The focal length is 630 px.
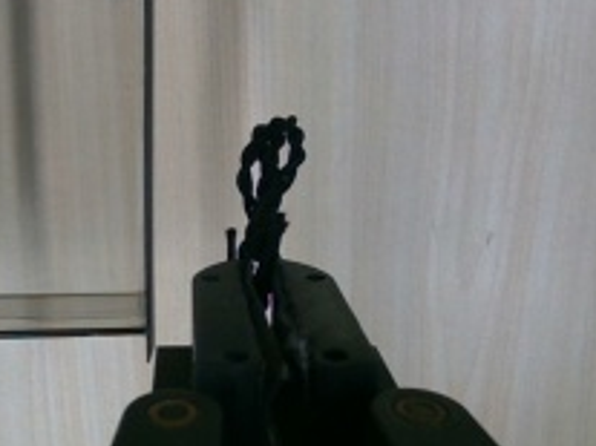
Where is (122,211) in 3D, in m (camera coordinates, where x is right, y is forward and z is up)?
(-0.062, 0.215, 0.004)

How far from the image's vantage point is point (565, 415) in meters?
0.263

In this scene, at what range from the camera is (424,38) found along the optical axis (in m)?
0.225

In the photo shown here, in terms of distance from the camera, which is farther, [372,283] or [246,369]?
[372,283]

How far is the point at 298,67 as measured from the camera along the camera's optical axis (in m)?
0.219

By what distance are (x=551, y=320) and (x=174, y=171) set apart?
0.510 ft

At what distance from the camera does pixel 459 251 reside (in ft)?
0.793

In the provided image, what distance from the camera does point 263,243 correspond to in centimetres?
11.8

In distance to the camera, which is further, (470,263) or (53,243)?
(470,263)

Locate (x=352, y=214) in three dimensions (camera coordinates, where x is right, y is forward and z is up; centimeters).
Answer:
(1.9, 23.2, 0.3)

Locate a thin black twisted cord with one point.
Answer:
(266, 188)

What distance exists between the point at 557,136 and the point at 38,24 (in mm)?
184

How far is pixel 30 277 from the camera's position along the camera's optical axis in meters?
0.213

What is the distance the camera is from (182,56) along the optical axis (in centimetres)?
21.1

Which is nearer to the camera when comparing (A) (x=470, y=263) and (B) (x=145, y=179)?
(B) (x=145, y=179)

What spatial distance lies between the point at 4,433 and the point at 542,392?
212 mm

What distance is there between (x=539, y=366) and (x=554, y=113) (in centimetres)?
9.7

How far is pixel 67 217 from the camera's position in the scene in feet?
0.695
